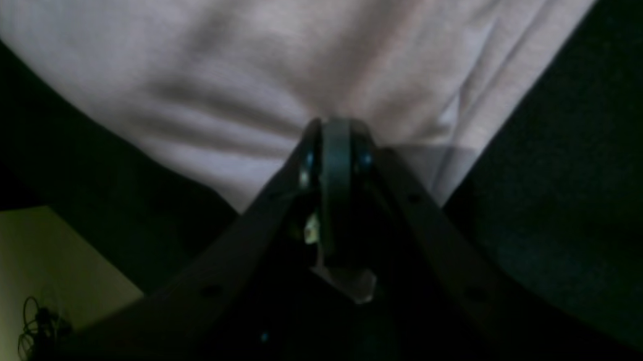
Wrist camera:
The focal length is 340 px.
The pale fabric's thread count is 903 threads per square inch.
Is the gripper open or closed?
It looks closed.

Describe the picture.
A dark gripper is over a crumpled piece of pale fabric on a dark surface, with a yellowish area and a thin dark tangle in the lower left corner.

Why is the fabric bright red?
The fabric isn't bright red; it's a pale pinkish grey.

Which is at less depth: point [200, 78] or point [541, 33]?
point [541, 33]

the depth at point [634, 273]?
8.6 cm

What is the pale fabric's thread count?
The pale fabric's thread count is 903 threads per square inch.

For the log: distance between the spot near [292, 41] and point [173, 151]?
7.2 cm

Along the viewing direction, how far away is the spot near [292, 41]?
11.1 cm

